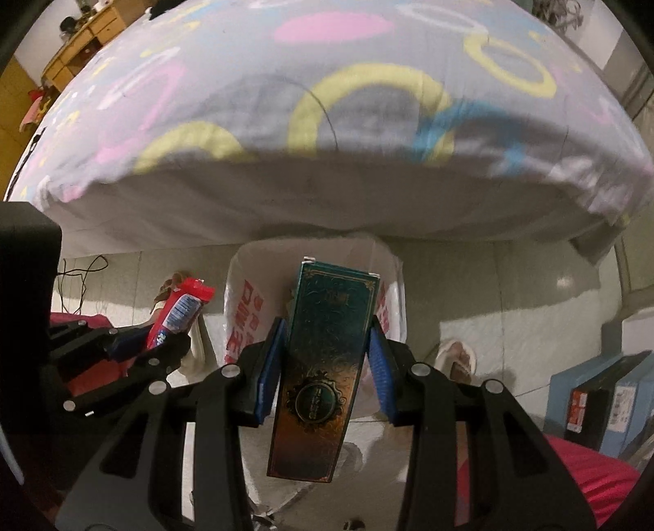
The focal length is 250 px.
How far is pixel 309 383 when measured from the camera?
3.97 inches

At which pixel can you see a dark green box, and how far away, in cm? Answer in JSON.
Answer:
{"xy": [323, 368], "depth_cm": 10.2}

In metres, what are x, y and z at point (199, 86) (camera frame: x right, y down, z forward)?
(-0.090, -0.123, 0.127)

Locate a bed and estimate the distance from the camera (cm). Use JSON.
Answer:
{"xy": [327, 102], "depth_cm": 12.4}

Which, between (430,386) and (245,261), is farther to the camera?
(245,261)

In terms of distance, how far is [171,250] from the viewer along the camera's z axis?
598 mm

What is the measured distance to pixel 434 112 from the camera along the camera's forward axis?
0.119 meters

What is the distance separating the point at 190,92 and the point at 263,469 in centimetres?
69.0

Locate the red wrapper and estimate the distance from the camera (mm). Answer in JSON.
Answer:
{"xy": [178, 315], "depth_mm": 145}

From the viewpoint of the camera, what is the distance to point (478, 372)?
452 mm

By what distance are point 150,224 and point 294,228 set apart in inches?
7.66

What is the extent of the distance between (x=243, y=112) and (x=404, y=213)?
0.192 m

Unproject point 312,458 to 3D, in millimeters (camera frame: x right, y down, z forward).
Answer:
(-7, 94, 93)

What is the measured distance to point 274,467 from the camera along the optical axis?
9.1 cm

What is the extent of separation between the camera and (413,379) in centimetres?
7.3

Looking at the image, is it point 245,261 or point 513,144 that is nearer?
point 513,144

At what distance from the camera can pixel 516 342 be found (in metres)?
0.455

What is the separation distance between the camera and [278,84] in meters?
0.123

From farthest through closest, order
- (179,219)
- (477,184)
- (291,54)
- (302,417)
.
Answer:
(179,219), (477,184), (291,54), (302,417)

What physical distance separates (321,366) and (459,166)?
14.9 centimetres
